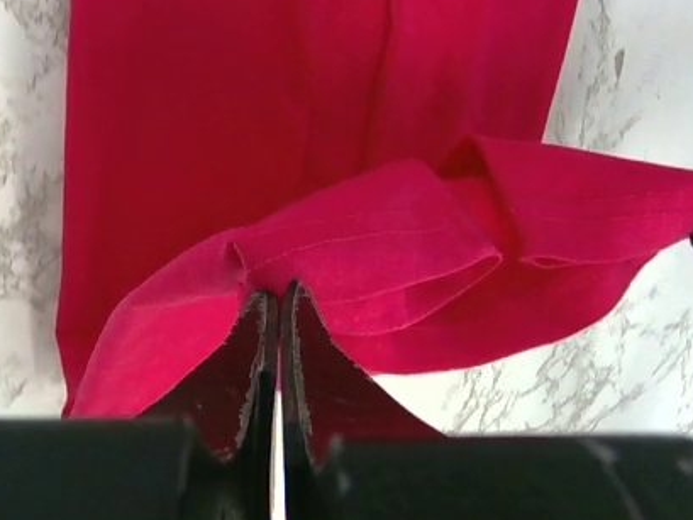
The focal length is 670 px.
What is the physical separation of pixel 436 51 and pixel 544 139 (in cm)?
9.0

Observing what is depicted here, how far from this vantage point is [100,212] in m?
0.251

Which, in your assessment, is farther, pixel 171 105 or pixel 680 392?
pixel 680 392

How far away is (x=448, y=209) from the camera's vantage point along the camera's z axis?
183 millimetres

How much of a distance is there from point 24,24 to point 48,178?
0.057 meters

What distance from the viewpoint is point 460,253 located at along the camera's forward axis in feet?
0.605

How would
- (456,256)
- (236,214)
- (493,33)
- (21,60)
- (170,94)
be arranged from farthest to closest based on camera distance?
(493,33) > (236,214) > (170,94) > (21,60) > (456,256)

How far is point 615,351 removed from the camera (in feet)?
1.525

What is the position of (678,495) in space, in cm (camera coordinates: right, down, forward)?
(1.6, 1.1, 3.4)

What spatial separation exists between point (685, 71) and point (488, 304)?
253 mm

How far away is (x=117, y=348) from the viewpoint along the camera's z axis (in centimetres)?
19.1

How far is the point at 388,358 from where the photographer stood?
20.6 cm

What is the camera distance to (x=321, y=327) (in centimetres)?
11.4

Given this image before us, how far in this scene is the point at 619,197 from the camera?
8.67 inches

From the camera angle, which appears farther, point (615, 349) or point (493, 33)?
point (615, 349)

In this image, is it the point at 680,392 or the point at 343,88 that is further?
the point at 680,392

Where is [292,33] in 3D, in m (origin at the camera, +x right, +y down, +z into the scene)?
(-0.021, -0.090, 0.257)

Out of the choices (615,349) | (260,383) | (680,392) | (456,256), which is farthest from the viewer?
(680,392)

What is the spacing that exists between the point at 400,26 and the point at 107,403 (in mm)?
192

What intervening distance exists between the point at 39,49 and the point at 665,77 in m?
0.325

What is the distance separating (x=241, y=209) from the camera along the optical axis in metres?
0.278

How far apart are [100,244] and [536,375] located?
0.290 m

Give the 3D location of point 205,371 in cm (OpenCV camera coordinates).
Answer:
(-2.0, 1.6, 9.4)
